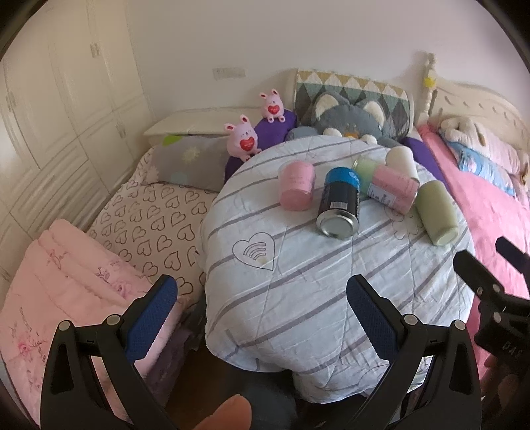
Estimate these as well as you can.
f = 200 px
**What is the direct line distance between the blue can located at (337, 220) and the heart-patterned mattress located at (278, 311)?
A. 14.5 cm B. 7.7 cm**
A. 14.5 cm

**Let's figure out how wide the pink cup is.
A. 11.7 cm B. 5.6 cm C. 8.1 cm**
B. 5.6 cm

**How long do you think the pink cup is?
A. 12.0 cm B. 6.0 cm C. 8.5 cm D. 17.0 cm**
C. 8.5 cm

